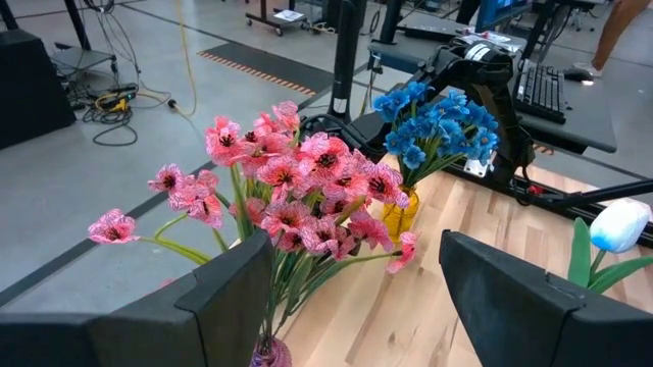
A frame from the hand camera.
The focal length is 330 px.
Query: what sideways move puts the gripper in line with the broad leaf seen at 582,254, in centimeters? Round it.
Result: Estimate: 22 cm to the right.
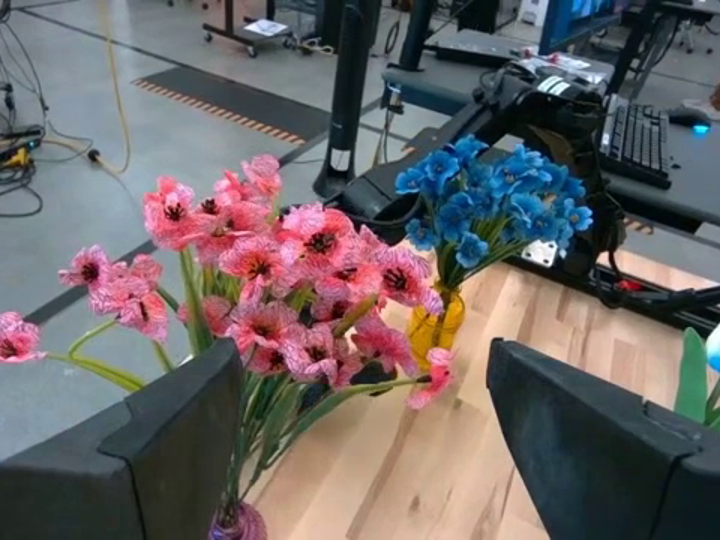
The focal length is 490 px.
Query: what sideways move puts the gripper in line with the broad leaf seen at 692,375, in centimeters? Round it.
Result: Estimate: 22 cm to the right.
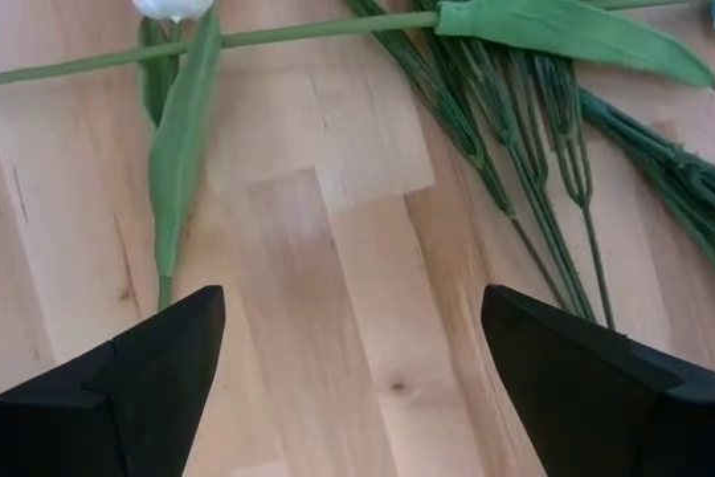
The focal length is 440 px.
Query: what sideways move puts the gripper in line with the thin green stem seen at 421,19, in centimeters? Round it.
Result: Estimate: 2 cm to the right.
